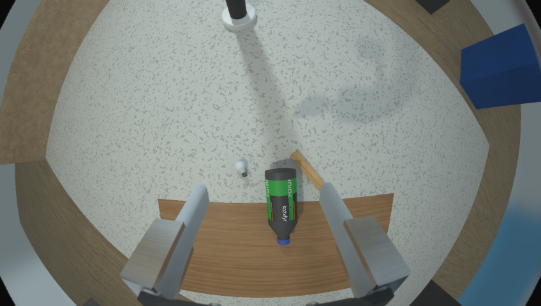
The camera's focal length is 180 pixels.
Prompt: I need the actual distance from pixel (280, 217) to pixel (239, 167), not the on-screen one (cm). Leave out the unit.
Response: 13.7

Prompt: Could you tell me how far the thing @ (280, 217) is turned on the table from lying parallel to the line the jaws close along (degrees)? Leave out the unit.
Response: 87

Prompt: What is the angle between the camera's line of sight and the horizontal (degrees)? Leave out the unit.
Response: 87

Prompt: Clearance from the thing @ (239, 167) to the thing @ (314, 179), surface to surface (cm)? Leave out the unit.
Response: 10.1

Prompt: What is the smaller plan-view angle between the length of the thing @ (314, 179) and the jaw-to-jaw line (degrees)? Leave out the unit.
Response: 49

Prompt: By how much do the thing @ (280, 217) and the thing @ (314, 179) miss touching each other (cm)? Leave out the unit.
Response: 1.6

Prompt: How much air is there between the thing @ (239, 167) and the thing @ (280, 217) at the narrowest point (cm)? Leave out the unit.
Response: 4.2

